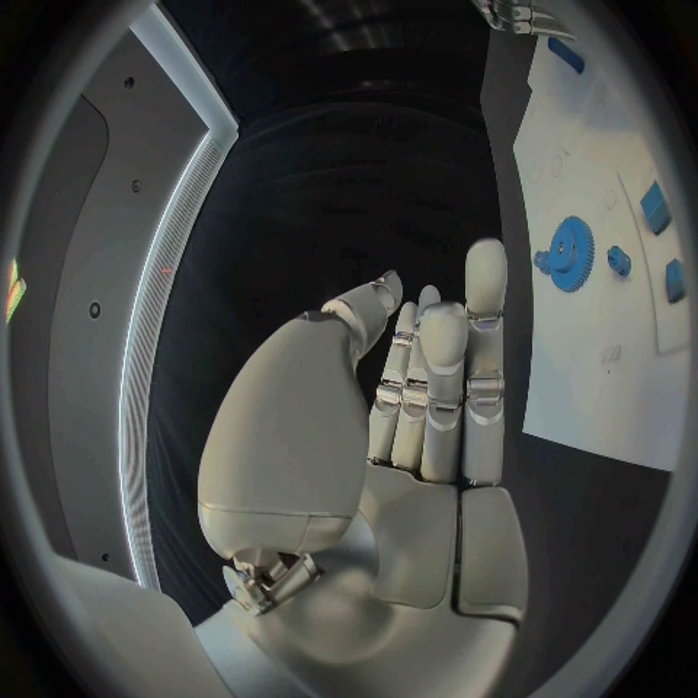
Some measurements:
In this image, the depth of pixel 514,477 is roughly 185 millimeters.
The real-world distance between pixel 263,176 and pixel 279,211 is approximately 287 millimeters.
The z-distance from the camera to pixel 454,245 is 567 millimeters.
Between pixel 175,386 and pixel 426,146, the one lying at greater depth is pixel 175,386.
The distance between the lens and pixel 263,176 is 828 millimeters.
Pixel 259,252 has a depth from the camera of 754 millimeters.
